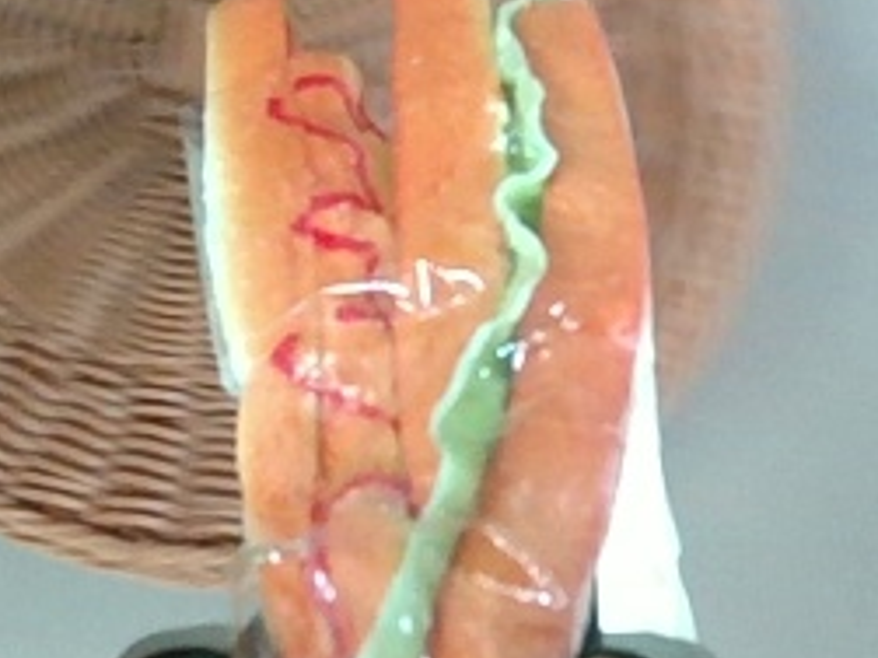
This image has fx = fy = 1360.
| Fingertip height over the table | 24.0 cm |
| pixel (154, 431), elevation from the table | 2.6 cm |
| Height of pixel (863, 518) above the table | 0.0 cm |
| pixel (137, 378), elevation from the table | 1.6 cm |
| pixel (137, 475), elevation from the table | 3.7 cm |
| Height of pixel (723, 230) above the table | 5.9 cm |
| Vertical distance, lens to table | 37.7 cm |
